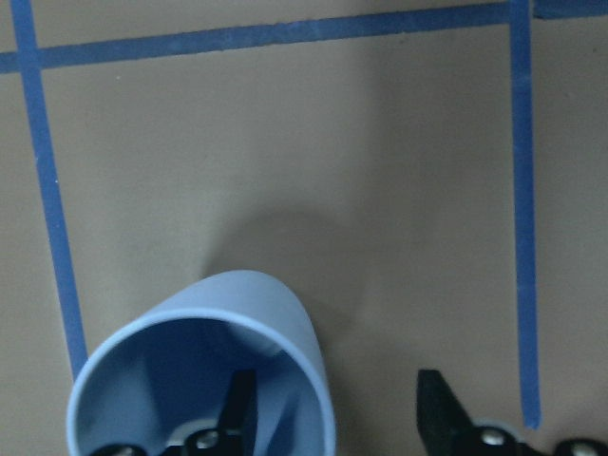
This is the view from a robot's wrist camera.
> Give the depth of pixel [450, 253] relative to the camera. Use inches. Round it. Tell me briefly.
Approximately 9 in.
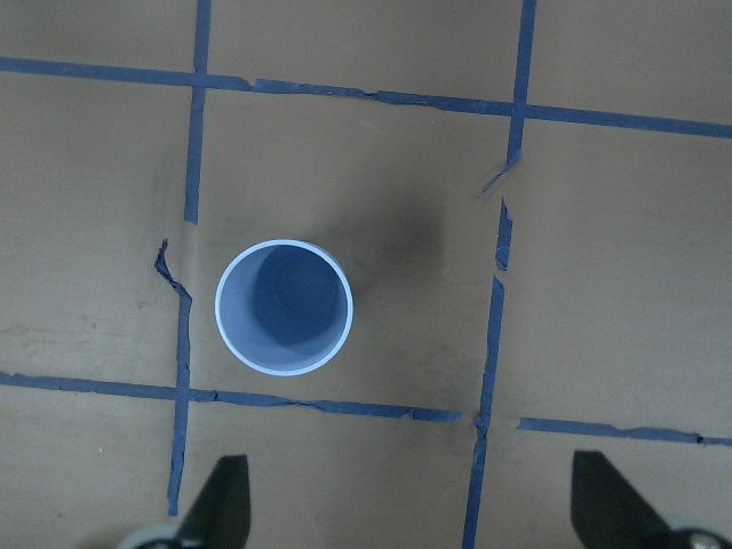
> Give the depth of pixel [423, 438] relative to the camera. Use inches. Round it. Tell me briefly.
Approximately 16 in.
